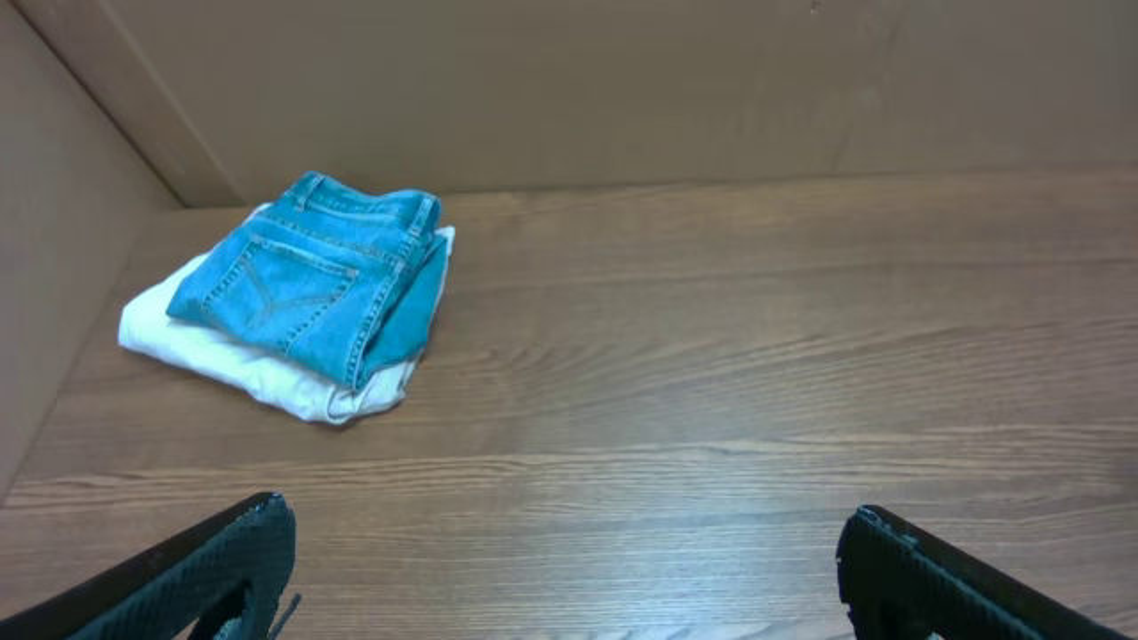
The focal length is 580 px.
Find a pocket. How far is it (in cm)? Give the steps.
Position in the image: (281, 285)
Opposite edges: (241, 339), (307, 253)
Apparent size = √((307 - 241)² + (339 - 253)²) = 108 px
Actual size ≈ 11.4 cm
Distance from the camera = focal length · actual size / apparent size = 580 · 11.4 / 108 = 61.2 cm
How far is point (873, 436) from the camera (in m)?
0.573
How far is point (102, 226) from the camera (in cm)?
68.3
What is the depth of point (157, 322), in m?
0.606
